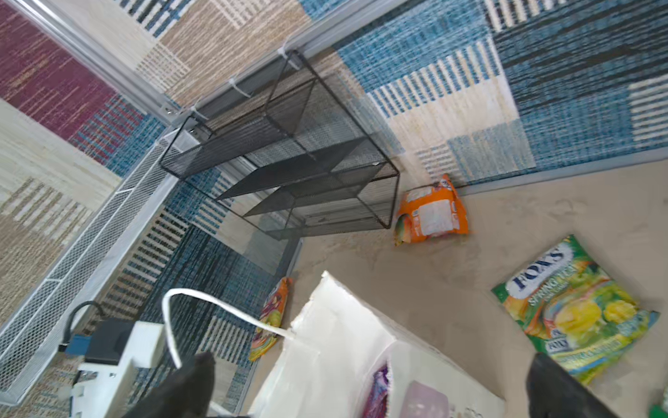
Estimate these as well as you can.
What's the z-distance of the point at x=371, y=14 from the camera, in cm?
38.2 centimeters
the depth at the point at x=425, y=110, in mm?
535 millimeters
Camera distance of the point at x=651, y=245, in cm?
36.8 centimeters
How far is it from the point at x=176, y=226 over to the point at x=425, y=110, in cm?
57.4 centimeters
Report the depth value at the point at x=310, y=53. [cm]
45.8 centimeters
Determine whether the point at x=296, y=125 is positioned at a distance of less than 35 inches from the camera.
yep
